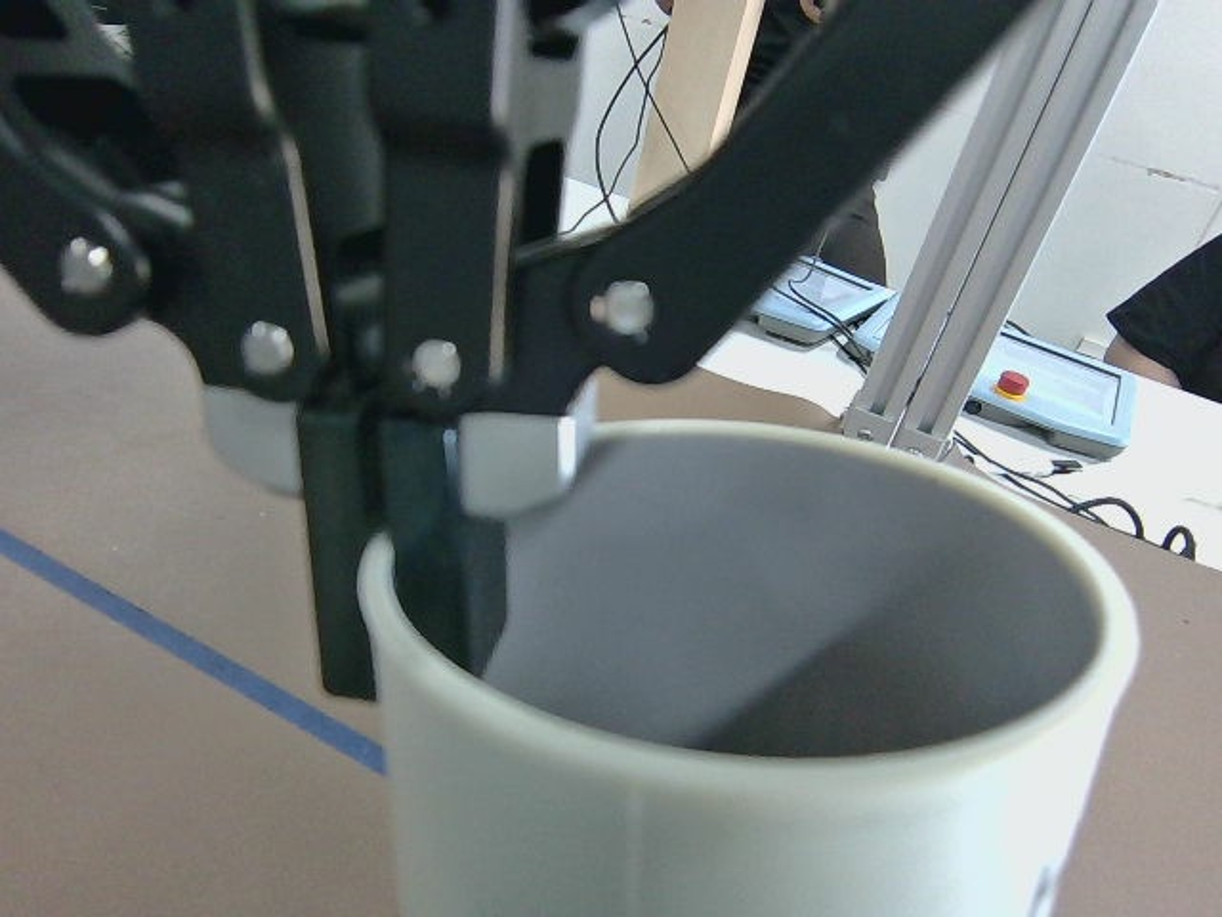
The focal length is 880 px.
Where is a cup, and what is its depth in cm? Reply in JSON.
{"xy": [808, 673], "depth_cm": 14.3}
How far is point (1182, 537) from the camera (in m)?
0.624
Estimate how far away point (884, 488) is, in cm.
12.9
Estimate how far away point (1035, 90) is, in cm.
46.3
